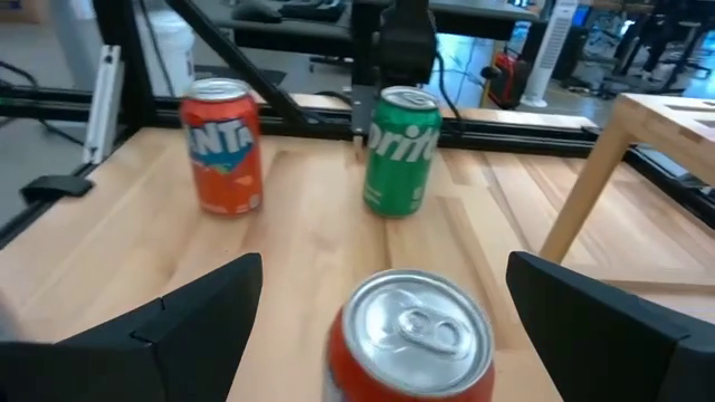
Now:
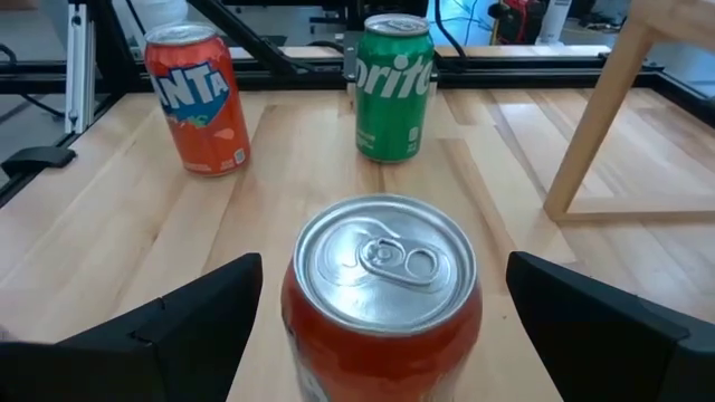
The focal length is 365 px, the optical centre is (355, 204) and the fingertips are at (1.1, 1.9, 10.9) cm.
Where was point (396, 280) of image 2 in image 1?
[426, 347]
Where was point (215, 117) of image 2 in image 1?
[237, 165]
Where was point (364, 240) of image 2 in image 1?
[400, 309]
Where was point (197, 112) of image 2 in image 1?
[222, 160]
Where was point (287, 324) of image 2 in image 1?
[334, 379]
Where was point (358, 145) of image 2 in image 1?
[364, 198]
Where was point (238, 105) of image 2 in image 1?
[259, 155]
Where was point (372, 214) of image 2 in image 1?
[405, 286]
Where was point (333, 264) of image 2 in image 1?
[374, 328]
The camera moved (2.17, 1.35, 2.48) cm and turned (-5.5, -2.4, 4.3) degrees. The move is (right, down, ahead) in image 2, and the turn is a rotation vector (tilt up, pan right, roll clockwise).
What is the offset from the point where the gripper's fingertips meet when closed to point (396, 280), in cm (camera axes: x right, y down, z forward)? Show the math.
In image 1: (426, 347)
Lens distortion: small
Corrected for the turn = (426, 347) rotated by (5.5, 2.4, -4.3) degrees = (449, 303)
Parallax in x = 449 − 396 = 53 px
Pixels from centre = 449 − 355 = 94 px
Depth = (focal length × move right − pixels from centre × move ahead) / parallax = (365 × 2.17 − 94 × 2.48) / 53 = (792.05 − 233.12) / 53 = 558.93 / 53 = 10.5 cm
Right of the camera = (x − centre x) × depth / focal length = (396 − 355) × 10.5 / 365 = 1.2 cm
Down from the camera = (y − centre y) × depth / focal length = (280 − 204) × 10.5 / 365 = 2.2 cm
Offset = (right, down, depth) − fingertips = (1.2, 2.2, 10.5) − (1.1, 1.9, 10.9) = (0.1, 0.3, -0.4) cm
Between the fingers? yes
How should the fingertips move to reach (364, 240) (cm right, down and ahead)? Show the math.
In image 1: (400, 309)
Lens distortion: small
Corrected for the turn = (400, 309) rotated by (5.5, 2.4, -4.3) degrees = (421, 268)
Parallax in x = 421 − 364 = 57 px
Pixels from centre = 421 − 355 = 66 px
Depth = (focal length × move right − pixels from centre × move ahead) / parallax = (365 × 2.17 − 66 × 2.48) / 57 = (792.05 − 163.68) / 57 = 628.37 / 57 = 11.0 cm
Right of the camera = (x − centre x) × depth / focal length = (364 − 355) × 11.0 / 365 = 0.3 cm
Down from the camera = (y − centre y) × depth / focal length = (240 − 204) × 11.0 / 365 = 1.1 cm
Offset = (right, down, depth) − fingertips = (0.3, 1.1, 11.0) − (1.1, 1.9, 10.9) = (-0.8, -0.8, 0.1) cm
Between the fingers? yes
